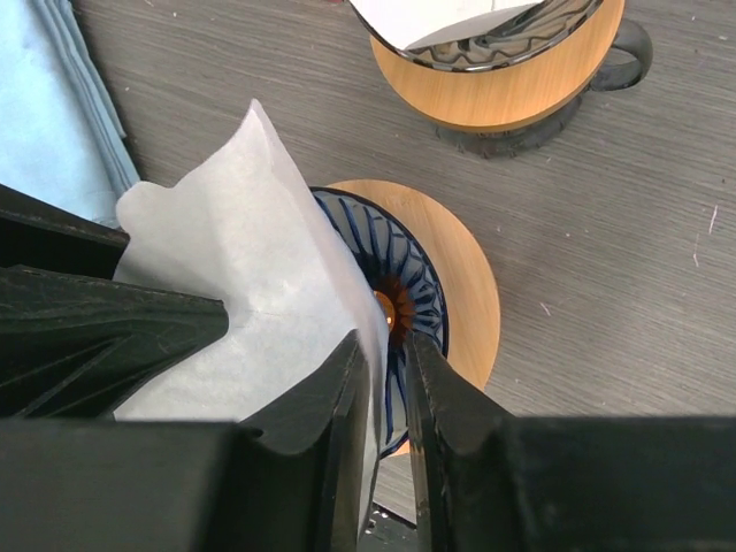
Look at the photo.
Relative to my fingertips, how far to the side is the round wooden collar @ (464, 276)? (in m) Centering the tool tip on the round wooden collar @ (464, 276) calls for a sideways translation of 0.031 m to the right.
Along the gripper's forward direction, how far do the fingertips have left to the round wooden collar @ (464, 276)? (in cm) Along the tool axis, the round wooden collar @ (464, 276) sits beyond the tool tip by 5.0 cm.
